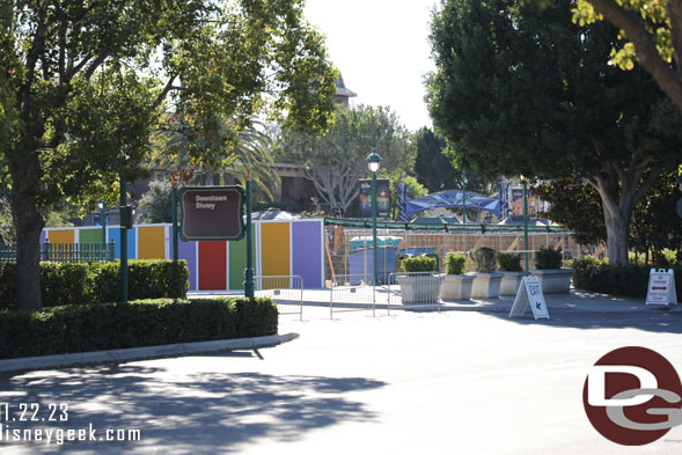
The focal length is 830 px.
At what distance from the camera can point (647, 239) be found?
101 feet

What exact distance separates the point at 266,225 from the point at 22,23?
22829 mm

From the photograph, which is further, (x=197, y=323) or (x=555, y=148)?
(x=555, y=148)

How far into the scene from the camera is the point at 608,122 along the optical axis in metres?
26.0

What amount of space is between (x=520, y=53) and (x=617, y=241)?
24.2 ft

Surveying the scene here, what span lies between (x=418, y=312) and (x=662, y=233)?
37.2ft

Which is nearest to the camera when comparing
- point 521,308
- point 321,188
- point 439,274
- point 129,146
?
point 129,146

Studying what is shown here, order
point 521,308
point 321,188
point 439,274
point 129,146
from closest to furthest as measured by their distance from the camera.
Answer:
1. point 129,146
2. point 521,308
3. point 439,274
4. point 321,188

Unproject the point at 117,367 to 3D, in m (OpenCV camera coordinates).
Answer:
(-3.62, 2.27, 13.48)

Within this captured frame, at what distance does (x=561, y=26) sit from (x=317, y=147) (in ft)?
135

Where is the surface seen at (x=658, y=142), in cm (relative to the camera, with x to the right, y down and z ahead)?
(944, -251, 2476)

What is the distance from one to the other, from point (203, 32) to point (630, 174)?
56.5ft

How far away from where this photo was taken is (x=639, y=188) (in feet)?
95.6

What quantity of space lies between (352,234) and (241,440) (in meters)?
31.4

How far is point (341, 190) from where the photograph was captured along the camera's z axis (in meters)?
66.7

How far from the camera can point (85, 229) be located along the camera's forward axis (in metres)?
41.2

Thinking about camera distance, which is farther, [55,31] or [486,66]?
[486,66]

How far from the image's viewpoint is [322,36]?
17.0 meters

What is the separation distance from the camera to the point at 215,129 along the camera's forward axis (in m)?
15.9

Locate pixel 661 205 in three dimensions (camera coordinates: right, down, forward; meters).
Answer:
(11.58, -0.79, 30.06)

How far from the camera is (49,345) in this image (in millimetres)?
13962

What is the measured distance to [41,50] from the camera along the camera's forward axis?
48.8ft

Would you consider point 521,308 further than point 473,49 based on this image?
No
